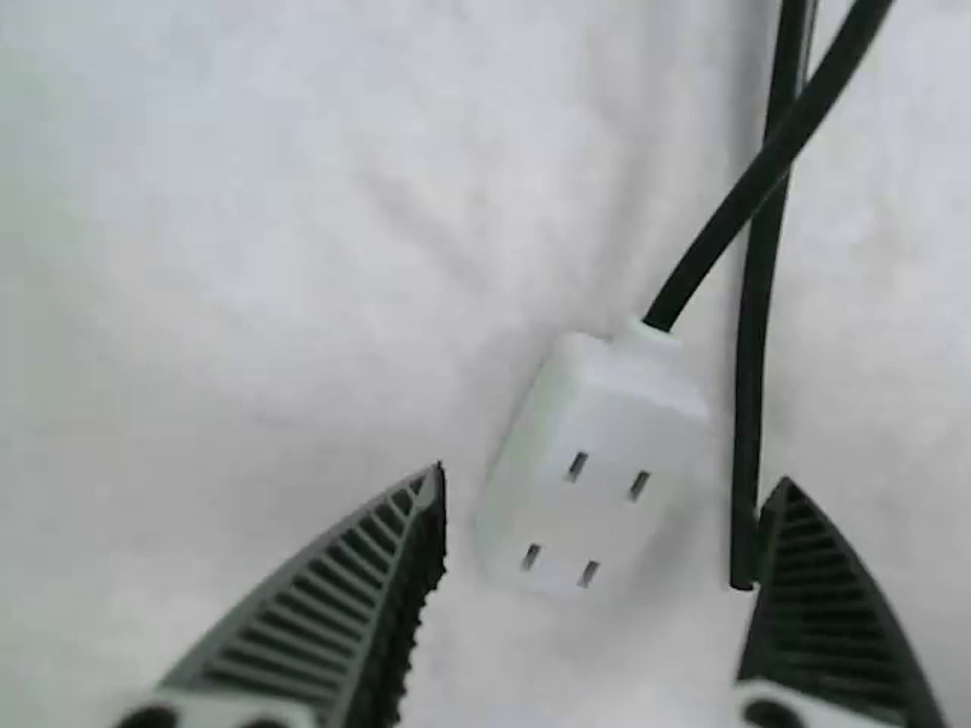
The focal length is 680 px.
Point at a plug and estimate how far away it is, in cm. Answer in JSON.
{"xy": [604, 443], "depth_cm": 13.7}
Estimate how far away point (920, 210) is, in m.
0.12
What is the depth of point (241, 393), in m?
0.14
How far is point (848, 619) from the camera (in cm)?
9.6
